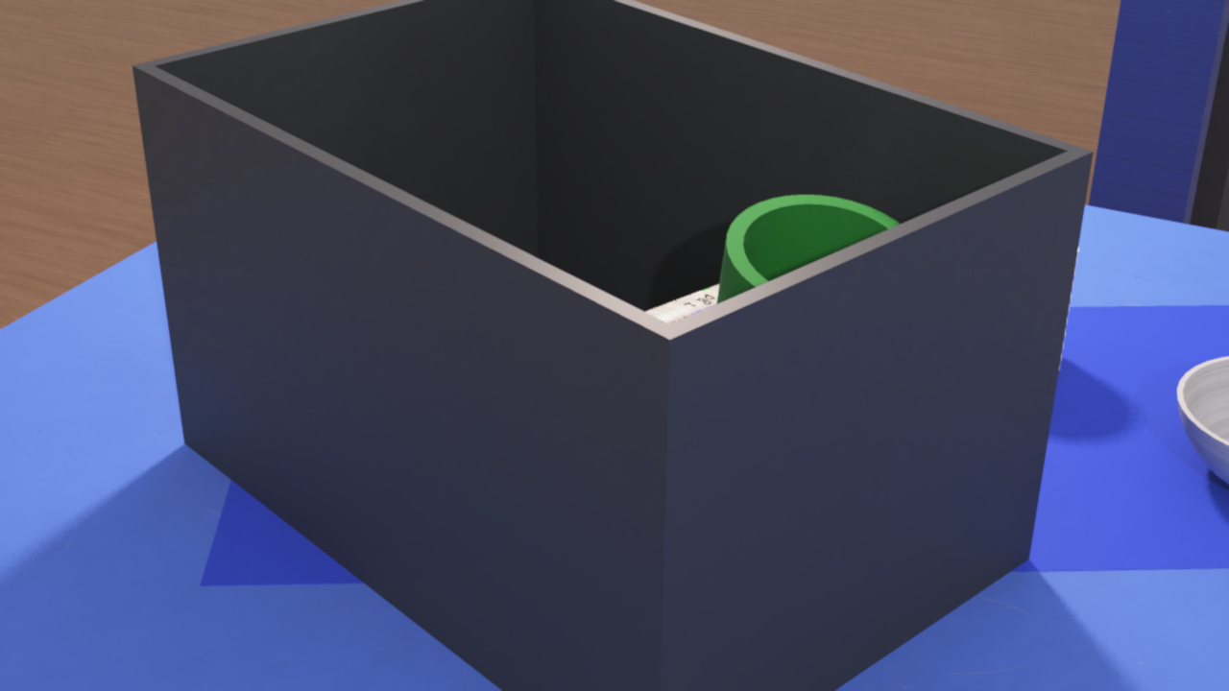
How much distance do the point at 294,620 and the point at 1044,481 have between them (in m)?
0.40

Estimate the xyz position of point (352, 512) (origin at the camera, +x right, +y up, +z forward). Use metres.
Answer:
(-0.126, -0.081, 0.796)

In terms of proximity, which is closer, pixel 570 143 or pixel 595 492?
pixel 595 492

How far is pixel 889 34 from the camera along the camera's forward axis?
404.5 cm

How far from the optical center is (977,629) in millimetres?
784

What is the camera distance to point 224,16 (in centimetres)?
412.4

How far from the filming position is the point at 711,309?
593 millimetres

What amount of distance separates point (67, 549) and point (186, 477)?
0.263 ft

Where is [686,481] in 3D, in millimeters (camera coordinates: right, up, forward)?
(26, -50, 609)

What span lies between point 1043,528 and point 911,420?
0.625ft

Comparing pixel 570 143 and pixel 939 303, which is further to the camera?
pixel 570 143

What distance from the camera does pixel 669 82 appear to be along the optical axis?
90.5 cm

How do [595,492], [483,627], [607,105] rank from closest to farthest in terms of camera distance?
[595,492] < [483,627] < [607,105]

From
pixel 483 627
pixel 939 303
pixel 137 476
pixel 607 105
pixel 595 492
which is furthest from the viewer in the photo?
pixel 607 105

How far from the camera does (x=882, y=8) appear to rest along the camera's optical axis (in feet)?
13.88

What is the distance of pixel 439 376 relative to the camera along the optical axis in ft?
2.28

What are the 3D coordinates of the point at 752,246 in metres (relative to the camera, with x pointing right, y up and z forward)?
(0.065, 0.047, 0.776)

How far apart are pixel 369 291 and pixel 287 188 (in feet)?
0.22

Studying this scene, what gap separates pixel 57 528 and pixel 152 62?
0.797 ft

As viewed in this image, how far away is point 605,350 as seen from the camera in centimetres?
60.2

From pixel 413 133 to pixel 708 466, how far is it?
398 millimetres

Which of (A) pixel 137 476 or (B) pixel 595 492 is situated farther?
(A) pixel 137 476

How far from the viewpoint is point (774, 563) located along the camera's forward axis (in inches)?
26.42
